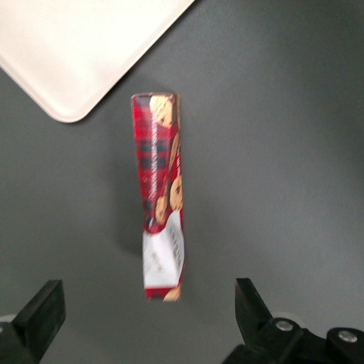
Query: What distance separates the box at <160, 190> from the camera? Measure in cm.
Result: Approx. 30.9 centimetres.
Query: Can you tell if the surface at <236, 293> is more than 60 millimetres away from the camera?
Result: Yes.
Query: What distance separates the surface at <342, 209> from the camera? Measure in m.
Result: Approx. 0.412 metres.
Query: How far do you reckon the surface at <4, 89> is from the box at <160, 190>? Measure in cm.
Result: Approx. 25.3 centimetres.
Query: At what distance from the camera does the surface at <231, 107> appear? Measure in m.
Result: Approx. 0.379 metres.
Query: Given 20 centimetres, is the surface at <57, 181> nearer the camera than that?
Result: No.
